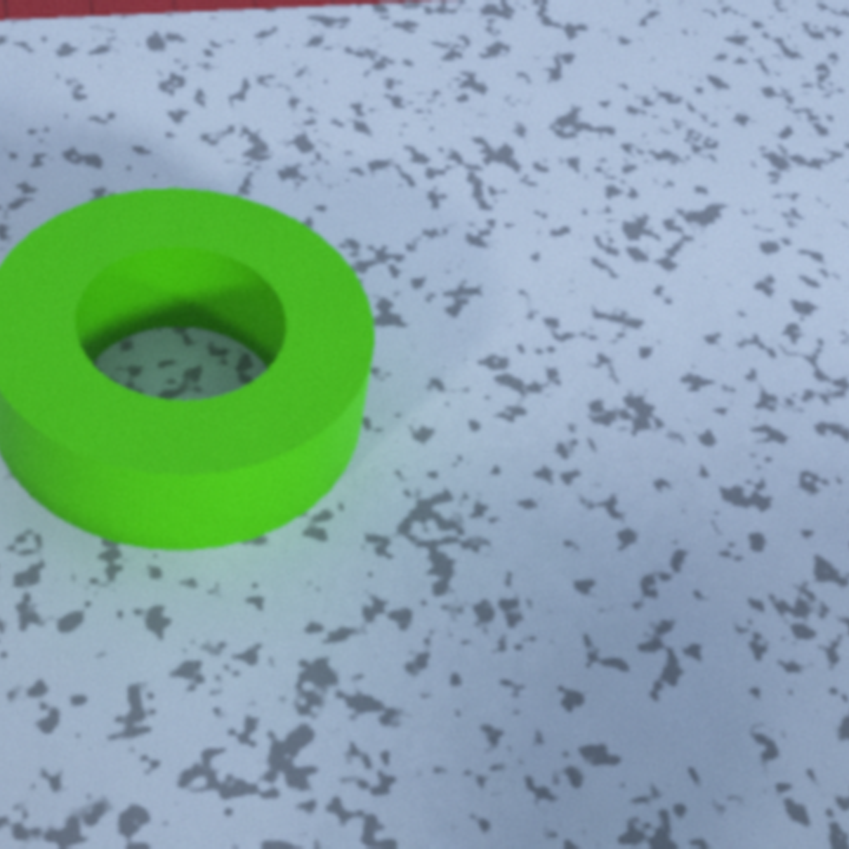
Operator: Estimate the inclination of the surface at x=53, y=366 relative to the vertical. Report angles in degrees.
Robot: 90 degrees
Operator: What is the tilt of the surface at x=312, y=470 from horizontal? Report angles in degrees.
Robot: 90 degrees
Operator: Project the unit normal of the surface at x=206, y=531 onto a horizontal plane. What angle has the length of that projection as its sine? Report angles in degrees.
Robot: 90 degrees
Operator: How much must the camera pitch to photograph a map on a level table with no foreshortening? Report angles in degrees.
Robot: 40 degrees
